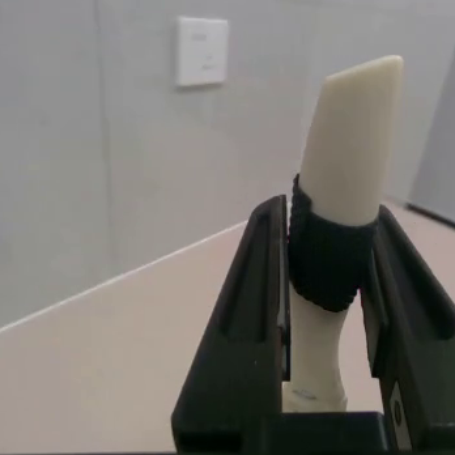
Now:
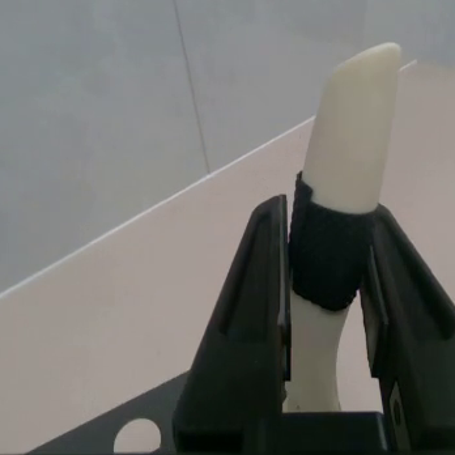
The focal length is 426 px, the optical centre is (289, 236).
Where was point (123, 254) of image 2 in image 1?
[4, 358]
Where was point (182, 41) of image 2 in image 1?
[110, 144]
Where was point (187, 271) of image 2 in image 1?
[75, 385]
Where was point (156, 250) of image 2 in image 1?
[44, 356]
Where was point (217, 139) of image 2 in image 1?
[135, 237]
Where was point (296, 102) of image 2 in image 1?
[222, 206]
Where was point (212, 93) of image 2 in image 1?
[135, 193]
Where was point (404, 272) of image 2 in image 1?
on the gripper
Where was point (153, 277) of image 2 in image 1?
[33, 391]
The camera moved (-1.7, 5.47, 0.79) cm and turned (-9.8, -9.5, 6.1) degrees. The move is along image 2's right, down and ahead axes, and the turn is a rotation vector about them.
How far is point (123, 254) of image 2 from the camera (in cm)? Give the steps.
In image 1: (4, 358)
Lens distortion: small
With the camera's turn undone = (4, 358) rotated by (9.8, 9.5, -6.1) degrees = (113, 298)
Parallax in y = 298 − 254 = 44 px
Pixels from centre = 298 − 236 = 62 px
Depth = (focal length × move down − pixels from centre × move ahead) ÷ parallax = (426 × 5.47 − 62 × 0.79) ÷ 44 = (2330.22 − 48.98) ÷ 44 = 2281.24 ÷ 44 = 51.8 cm
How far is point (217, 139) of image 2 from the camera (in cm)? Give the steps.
In image 1: (135, 237)
Lens distortion: small
With the camera's turn undone = (135, 237) rotated by (9.8, 9.5, -6.1) degrees = (207, 177)
Parallax in y = 177 − 139 = 38 px
Pixels from centre = 177 − 236 = -59 px
Depth = (focal length × move down − pixels from centre × move ahead) ÷ parallax = (426 × 5.47 − (-59) × 0.79) ÷ 38 = (2330.22 − (-46.61)) ÷ 38 = 2376.83 ÷ 38 = 62.5 cm
